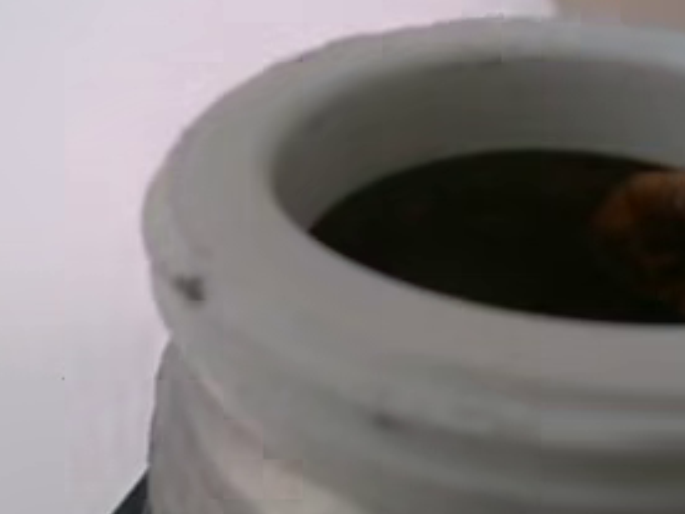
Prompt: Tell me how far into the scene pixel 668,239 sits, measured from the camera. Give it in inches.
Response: I'd say 2.6 in.

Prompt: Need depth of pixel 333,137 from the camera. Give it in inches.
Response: I'd say 2.5 in.

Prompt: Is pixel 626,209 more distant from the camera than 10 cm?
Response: Nope.

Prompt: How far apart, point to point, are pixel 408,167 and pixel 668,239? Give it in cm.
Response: Looks like 1.8 cm.

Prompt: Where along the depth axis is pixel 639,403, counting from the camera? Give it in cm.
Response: Roughly 5.6 cm from the viewpoint.

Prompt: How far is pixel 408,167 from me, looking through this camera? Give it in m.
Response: It's 0.065 m away.

